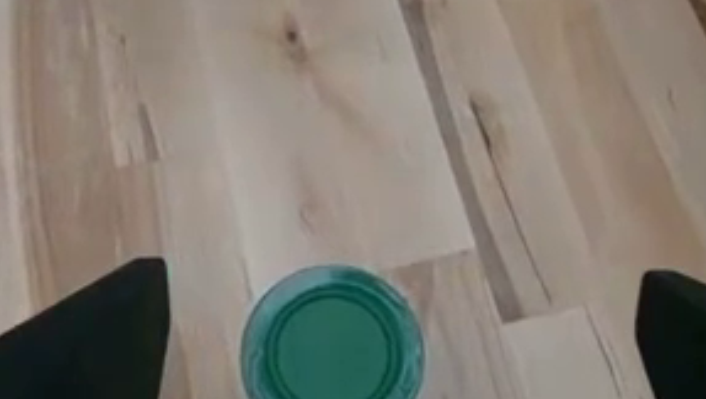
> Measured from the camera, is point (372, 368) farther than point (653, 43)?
no
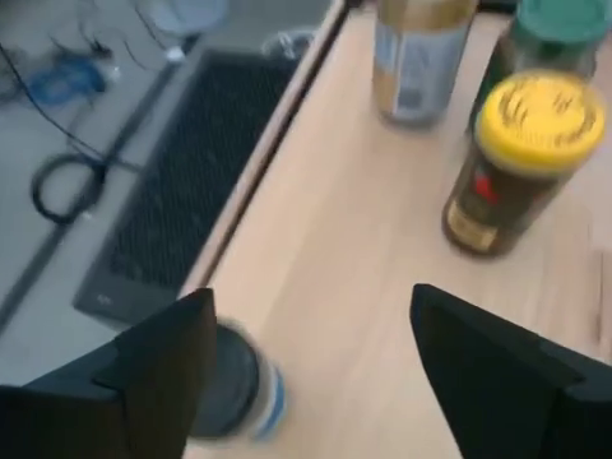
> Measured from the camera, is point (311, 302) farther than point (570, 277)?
no
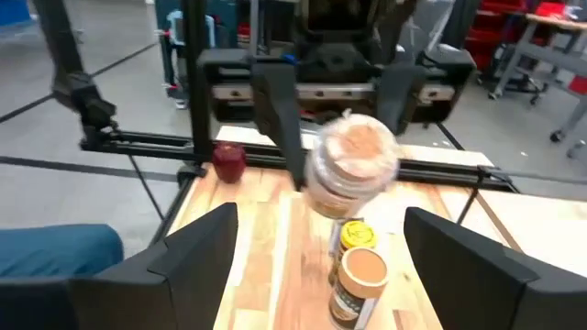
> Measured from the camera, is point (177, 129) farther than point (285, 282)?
yes
